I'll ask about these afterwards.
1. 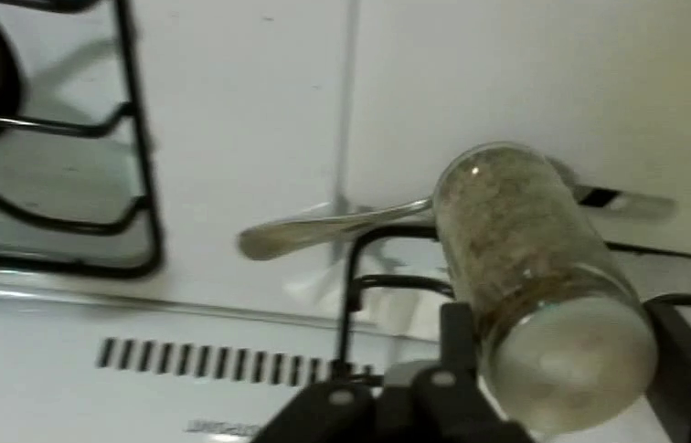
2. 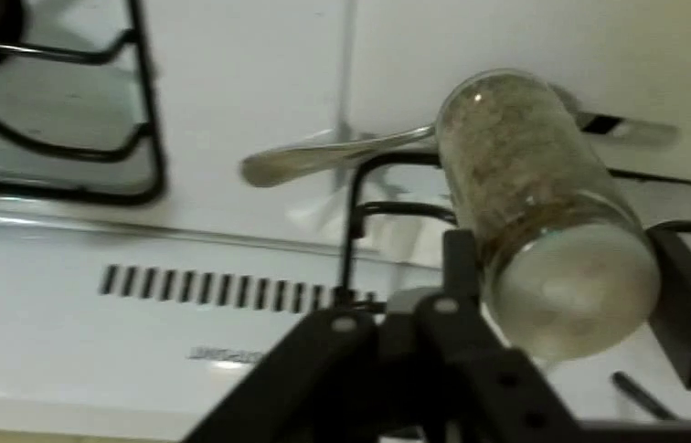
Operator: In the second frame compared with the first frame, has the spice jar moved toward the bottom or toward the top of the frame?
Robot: toward the top
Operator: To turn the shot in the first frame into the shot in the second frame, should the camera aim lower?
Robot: yes
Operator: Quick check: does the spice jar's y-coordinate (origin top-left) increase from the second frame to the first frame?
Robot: yes
